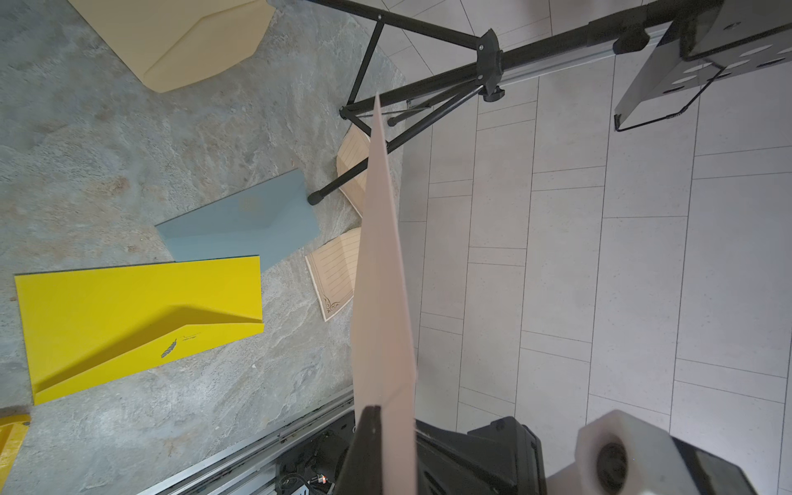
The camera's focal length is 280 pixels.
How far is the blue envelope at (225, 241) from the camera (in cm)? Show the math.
Physical span ≈ 20.8 cm
Opposite edges: (177, 261), (312, 206)
Span in the image = √((312 - 177)² + (261 - 206)²) = 146 px
Distance from the camera = focal length × physical span / span in the image = 280 × 20.8 / 146 = 39.9 cm
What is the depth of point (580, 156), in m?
0.565
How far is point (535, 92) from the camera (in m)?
0.611
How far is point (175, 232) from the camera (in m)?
0.321
